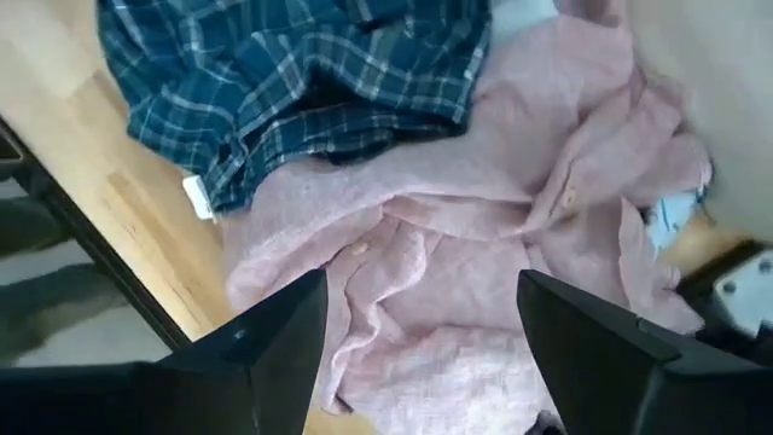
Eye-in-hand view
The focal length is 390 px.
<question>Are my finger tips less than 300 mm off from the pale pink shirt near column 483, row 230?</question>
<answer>yes</answer>
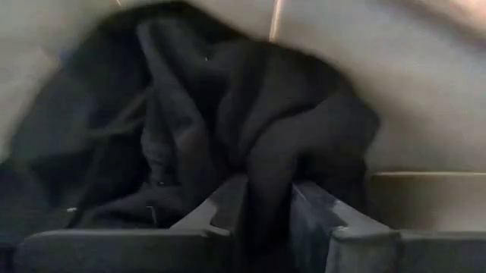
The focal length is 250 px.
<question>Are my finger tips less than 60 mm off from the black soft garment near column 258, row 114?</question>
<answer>yes</answer>
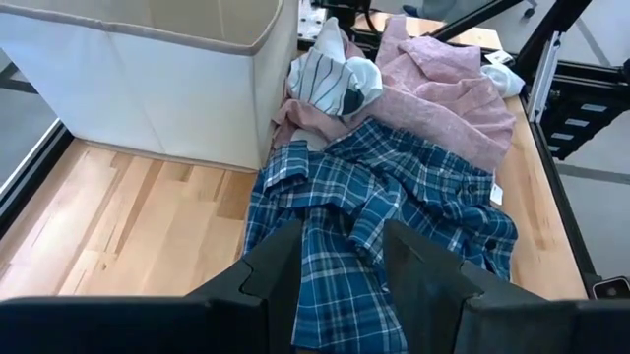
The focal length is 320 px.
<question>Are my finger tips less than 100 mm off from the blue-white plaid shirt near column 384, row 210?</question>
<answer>no</answer>
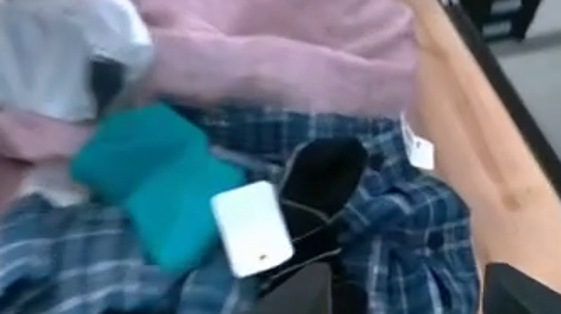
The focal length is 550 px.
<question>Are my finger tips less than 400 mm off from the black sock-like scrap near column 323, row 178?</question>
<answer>yes</answer>
